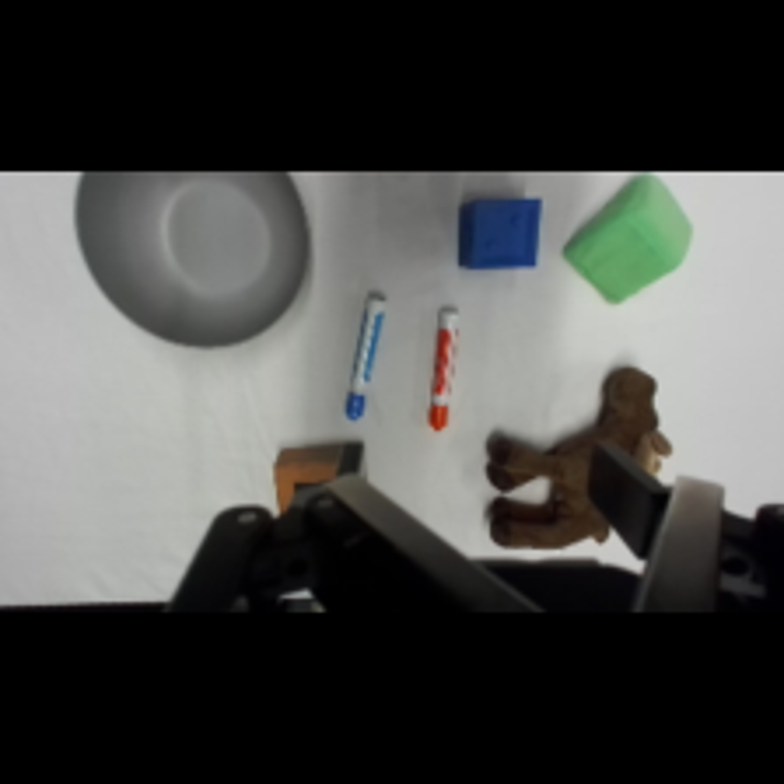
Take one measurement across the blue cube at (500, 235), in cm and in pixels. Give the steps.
Actual size ≈ 5.4 cm
Edges: (500, 201), (500, 267)
Size in the image = 267 − 201 = 66 px
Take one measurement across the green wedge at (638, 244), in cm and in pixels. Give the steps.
Actual size ≈ 8.4 cm
Edges: (603, 209), (667, 274)
Size in the image = √((667 − 603)² + (274 − 209)²) = 91 px
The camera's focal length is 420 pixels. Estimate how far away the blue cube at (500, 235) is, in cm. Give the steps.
Distance = focal length × actual size ÷ size in the image = 420 × 5.4 ÷ 66 = 34.4 cm
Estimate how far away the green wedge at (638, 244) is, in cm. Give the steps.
Distance = focal length × actual size ÷ size in the image = 420 × 8.4 ÷ 91 = 38.8 cm
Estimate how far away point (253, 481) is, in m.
0.47
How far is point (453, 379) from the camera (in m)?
0.45
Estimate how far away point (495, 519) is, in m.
0.48
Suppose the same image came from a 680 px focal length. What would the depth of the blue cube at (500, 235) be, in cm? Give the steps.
Distance = focal length × actual size ÷ size in the image = 680 × 5.4 ÷ 66 = 55.6 cm
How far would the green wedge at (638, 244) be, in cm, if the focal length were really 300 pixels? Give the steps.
Distance = focal length × actual size ÷ size in the image = 300 × 8.4 ÷ 91 = 27.7 cm
